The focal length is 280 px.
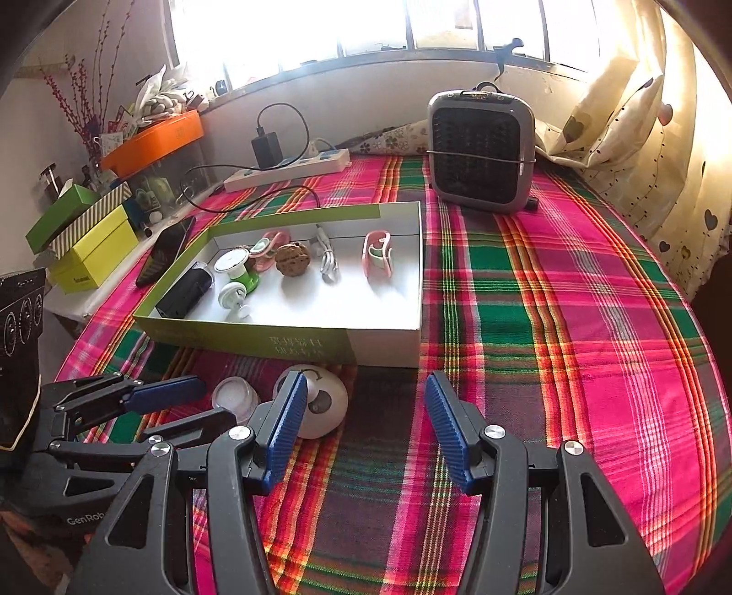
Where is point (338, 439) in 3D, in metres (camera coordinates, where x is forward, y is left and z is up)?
(0.138, 0.013, -0.070)

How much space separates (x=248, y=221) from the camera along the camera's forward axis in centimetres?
27.1

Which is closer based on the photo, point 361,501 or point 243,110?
point 361,501

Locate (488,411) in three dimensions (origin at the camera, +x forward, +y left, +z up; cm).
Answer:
(13.4, -6.7, -5.6)

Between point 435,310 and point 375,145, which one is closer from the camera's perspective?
point 435,310

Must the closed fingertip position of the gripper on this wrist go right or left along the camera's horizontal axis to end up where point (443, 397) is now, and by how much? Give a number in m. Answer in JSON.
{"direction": "right", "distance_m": 0.028}

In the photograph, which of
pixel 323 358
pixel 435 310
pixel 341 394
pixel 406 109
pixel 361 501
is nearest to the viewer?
pixel 361 501

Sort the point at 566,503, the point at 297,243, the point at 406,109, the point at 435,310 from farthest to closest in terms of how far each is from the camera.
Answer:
the point at 406,109 > the point at 297,243 > the point at 435,310 > the point at 566,503

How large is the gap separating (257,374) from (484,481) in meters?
0.15

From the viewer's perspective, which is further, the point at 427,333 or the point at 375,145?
the point at 375,145

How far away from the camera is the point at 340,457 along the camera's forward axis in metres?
0.13

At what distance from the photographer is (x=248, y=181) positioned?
475 mm

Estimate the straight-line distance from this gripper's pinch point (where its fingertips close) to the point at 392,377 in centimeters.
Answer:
3.4

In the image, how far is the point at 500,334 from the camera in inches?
6.56

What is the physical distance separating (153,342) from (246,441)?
219 mm

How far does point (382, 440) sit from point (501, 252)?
0.617 ft

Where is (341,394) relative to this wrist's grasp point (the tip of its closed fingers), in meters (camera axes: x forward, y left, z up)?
(0.010, 0.012, -0.008)

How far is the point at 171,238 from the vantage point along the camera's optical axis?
13.91 inches

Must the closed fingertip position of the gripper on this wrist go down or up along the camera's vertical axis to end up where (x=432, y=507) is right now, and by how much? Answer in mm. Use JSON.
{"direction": "down", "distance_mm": 57}

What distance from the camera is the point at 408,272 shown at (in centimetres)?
22.1

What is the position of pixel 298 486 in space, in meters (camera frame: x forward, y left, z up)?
(0.120, 0.033, -0.092)

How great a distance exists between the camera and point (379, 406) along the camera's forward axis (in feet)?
0.49

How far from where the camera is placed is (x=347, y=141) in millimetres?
508

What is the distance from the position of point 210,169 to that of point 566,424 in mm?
809

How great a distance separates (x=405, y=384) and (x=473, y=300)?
82 millimetres

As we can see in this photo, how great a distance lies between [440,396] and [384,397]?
5.9 centimetres

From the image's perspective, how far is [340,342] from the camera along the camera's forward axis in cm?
15.2
